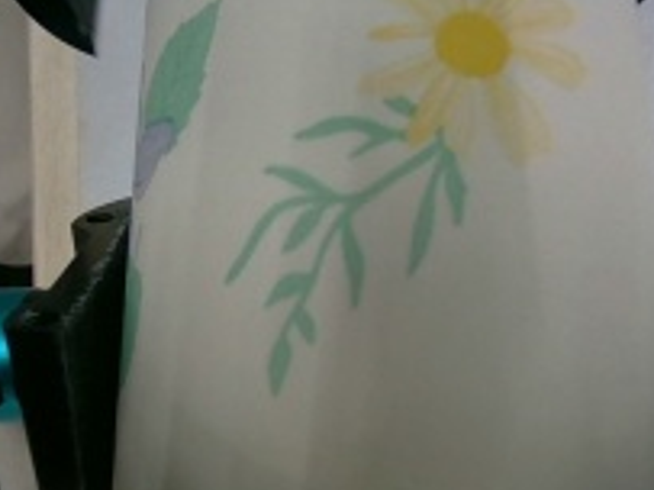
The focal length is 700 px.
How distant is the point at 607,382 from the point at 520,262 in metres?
0.01

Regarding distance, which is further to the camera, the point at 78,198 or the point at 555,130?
the point at 78,198

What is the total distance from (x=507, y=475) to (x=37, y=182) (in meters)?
0.15

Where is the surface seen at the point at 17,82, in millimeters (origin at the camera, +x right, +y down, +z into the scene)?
(-132, -69, 301)

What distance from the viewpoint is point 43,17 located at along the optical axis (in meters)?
0.09

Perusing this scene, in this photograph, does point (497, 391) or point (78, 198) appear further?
point (78, 198)

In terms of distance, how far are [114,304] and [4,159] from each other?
0.28 m

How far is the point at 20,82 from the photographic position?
0.30 meters

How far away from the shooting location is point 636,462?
0.06 metres

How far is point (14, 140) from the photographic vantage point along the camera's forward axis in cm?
31.3

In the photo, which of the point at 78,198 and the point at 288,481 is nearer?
the point at 288,481

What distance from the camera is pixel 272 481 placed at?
0.176ft

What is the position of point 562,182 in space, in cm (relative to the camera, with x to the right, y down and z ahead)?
(1.8, -0.5, 5.5)

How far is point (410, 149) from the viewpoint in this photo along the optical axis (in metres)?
0.05

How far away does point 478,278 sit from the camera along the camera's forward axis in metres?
0.05

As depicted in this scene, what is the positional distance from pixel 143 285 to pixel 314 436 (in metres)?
0.02

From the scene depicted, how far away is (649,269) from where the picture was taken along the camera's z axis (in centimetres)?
6.1

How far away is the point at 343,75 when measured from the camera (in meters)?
0.05

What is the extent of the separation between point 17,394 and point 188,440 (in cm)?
2.1

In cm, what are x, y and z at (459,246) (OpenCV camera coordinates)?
(1.0, 0.0, 5.2)

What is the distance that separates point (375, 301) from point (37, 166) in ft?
0.49
